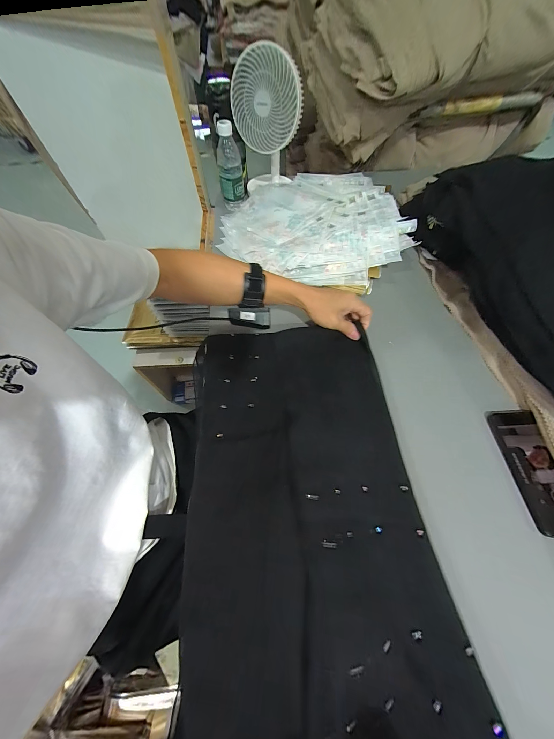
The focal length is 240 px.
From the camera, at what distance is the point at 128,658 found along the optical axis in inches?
13.37

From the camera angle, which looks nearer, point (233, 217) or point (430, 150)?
point (233, 217)

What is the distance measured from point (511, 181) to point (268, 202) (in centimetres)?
51.0

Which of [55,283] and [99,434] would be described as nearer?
[55,283]

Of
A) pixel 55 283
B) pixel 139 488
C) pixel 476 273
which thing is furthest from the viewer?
pixel 476 273

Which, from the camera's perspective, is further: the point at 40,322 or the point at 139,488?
the point at 139,488

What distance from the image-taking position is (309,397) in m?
0.393

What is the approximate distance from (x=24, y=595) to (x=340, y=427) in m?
0.373

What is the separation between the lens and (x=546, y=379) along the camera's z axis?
15.00 inches

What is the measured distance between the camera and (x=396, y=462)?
0.342 meters

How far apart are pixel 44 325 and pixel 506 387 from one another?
0.643 m

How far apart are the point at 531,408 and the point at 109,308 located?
643mm

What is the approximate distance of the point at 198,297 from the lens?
0.390 metres

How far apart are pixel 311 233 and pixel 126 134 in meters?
0.497

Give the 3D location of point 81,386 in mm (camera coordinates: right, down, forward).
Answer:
(-208, 18, 256)

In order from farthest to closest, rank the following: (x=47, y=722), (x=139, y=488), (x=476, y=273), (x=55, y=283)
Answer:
1. (x=47, y=722)
2. (x=476, y=273)
3. (x=139, y=488)
4. (x=55, y=283)

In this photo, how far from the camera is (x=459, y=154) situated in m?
0.769

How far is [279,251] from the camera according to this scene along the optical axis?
531 mm

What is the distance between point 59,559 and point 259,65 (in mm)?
838

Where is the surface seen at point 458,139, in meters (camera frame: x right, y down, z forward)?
(0.538, -0.683, 0.714)

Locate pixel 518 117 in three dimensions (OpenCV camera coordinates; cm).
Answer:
(71.5, -74.5, 71.3)

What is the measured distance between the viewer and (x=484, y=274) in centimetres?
47.0

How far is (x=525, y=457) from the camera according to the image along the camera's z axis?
1.173 feet
